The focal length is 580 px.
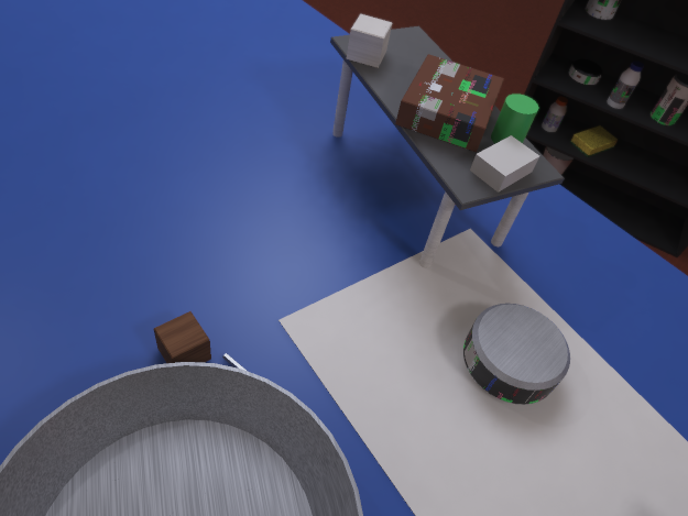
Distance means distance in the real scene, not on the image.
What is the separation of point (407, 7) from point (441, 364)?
91.85 inches

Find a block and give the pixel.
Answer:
(504, 163)

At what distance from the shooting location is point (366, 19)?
1.919 ft

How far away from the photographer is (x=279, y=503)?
1.359 feet

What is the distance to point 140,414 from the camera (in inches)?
16.96

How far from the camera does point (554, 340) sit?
19.62 inches

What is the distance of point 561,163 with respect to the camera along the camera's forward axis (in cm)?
176.9

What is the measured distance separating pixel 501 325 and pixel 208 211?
0.305 metres

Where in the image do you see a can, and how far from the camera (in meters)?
(516, 353), 0.485 meters

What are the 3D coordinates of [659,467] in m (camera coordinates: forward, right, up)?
(0.475, 0.257, -0.170)

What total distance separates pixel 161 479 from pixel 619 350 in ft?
1.365

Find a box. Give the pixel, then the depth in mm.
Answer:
(449, 102), 522 mm

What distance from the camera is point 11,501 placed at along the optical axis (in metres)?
0.369

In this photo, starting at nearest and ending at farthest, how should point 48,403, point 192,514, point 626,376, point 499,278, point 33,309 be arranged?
point 192,514, point 48,403, point 33,309, point 626,376, point 499,278

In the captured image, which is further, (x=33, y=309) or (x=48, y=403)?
(x=33, y=309)

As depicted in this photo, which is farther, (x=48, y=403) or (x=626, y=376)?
(x=626, y=376)

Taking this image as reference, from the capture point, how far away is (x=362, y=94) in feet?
2.485

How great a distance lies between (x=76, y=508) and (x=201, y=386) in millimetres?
114

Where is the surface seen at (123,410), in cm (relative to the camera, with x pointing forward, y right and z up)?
(42.4, -16.1, -11.2)

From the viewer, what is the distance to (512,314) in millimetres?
511

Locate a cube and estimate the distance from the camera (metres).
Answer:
[183,340], 0.456 metres
